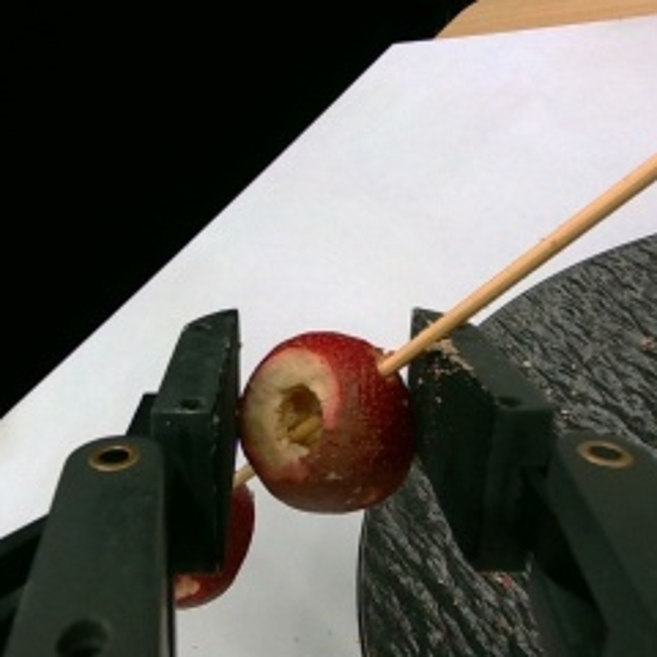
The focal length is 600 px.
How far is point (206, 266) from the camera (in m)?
0.44
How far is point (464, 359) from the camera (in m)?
0.08
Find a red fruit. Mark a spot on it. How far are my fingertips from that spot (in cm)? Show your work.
Where the fingertips would meet: pixel (333, 362), depth ≈ 11.2 cm
Red fruit: pixel (324, 417), depth ≈ 8.4 cm
Forward = object depth − fingertip depth = 8.4 − 11.2 = -2.8 cm
Right of the fingertips ≈ -0.3 cm
Down from the fingertips ≈ 0.6 cm
Total distance = √(forward² + right² + down²) = √((-2.8)² + (-0.3)² + 0.6²) = 2.9 cm
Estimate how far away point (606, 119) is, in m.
0.29
